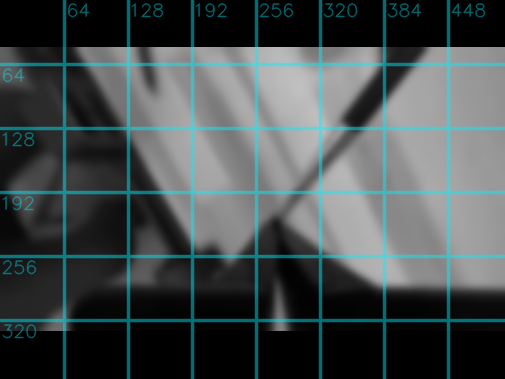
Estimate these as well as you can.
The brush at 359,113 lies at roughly eighty-one millimetres from the camera.
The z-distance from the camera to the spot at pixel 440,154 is one hundred ninety-one millimetres.
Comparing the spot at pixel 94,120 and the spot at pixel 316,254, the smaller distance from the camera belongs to the spot at pixel 316,254.
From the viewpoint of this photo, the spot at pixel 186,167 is one hundred ninety-nine millimetres away.
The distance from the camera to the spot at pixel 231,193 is two hundred one millimetres.
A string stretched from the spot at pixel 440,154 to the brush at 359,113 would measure one hundred fifty-four millimetres.
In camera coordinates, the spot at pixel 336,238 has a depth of two hundred four millimetres.
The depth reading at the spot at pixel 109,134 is one hundred eighty-one millimetres.
